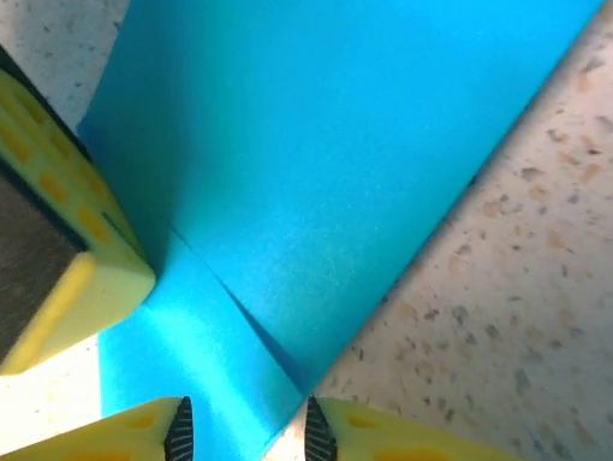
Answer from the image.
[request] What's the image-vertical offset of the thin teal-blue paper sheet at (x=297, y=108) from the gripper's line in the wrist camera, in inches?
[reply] up 2.1
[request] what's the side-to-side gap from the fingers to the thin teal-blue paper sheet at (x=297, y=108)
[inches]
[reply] right 0.4
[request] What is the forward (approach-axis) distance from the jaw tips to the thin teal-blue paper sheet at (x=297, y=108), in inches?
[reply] 1.5
